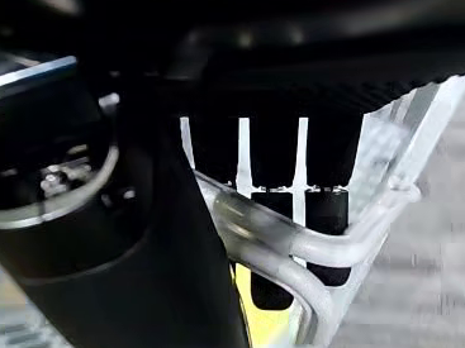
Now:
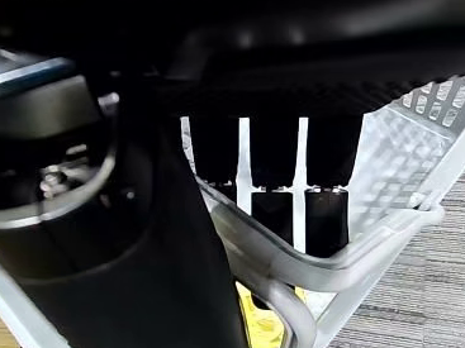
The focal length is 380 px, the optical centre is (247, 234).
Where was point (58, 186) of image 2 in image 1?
on the gripper
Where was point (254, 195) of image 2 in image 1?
on the gripper
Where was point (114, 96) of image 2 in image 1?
on the gripper
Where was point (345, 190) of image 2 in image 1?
on the gripper
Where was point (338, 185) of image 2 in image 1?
on the gripper
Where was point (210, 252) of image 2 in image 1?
on the gripper
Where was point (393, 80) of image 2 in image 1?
on the gripper
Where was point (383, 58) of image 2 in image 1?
on the gripper
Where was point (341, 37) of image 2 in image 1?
on the gripper
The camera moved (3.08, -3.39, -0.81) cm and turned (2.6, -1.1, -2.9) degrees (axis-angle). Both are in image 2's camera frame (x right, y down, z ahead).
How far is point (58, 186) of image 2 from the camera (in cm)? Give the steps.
Match in image 1: it moves with the camera, so can't triangulate
Estimated depth ≈ 5.4 cm
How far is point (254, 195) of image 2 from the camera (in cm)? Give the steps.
Match in image 1: it moves with the camera, so can't triangulate
Estimated depth ≈ 12.8 cm
